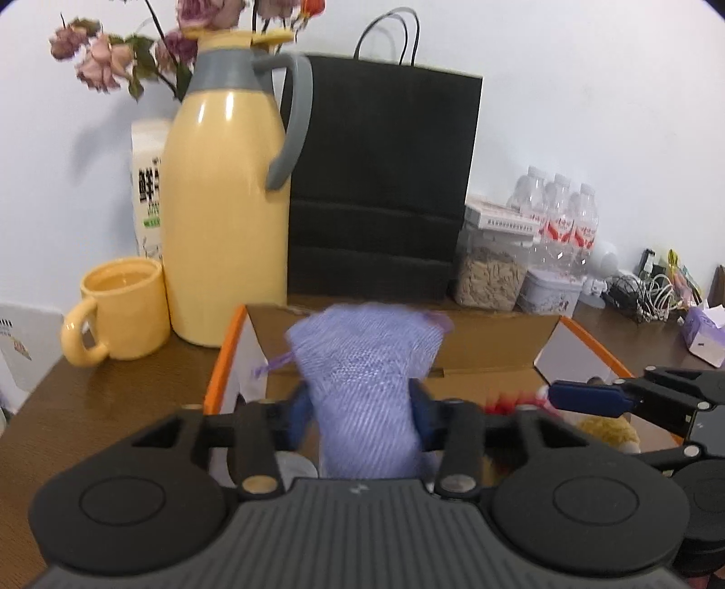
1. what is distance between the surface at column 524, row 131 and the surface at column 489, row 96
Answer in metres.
About 0.090 metres.
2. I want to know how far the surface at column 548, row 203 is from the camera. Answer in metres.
The camera is 0.521 metres from the surface at column 548, row 203.
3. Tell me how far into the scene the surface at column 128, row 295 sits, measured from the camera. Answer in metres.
Its depth is about 0.263 metres.
